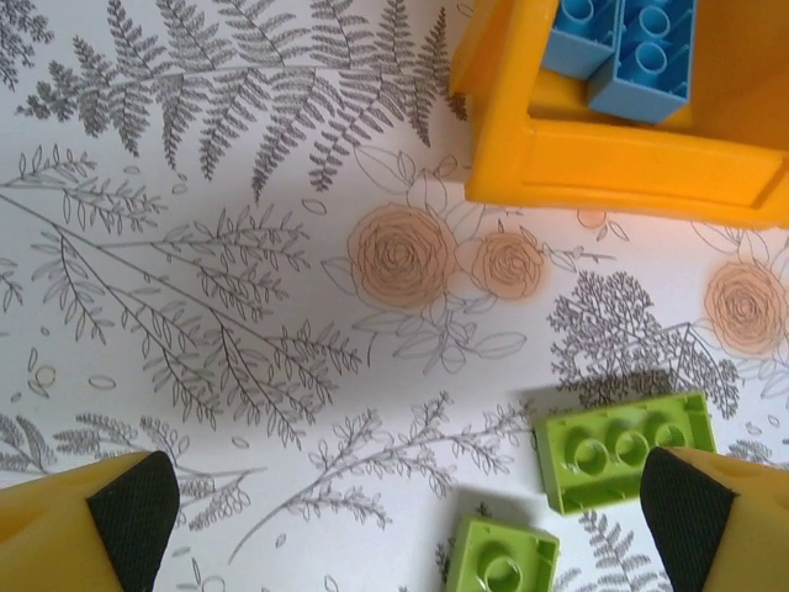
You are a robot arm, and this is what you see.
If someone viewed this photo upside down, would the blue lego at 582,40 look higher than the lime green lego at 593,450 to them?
no

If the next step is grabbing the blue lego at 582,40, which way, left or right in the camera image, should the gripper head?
right

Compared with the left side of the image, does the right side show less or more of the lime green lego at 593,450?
more

